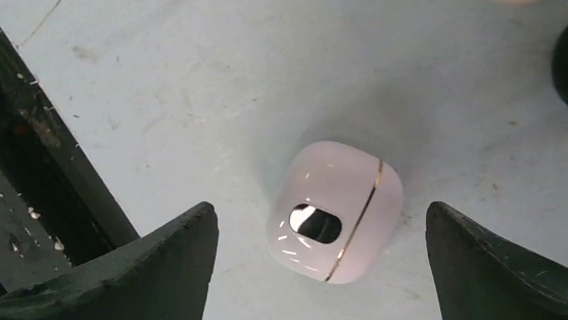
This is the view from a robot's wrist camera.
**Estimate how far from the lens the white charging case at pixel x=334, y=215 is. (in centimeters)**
15.4

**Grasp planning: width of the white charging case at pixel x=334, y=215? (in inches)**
1.7

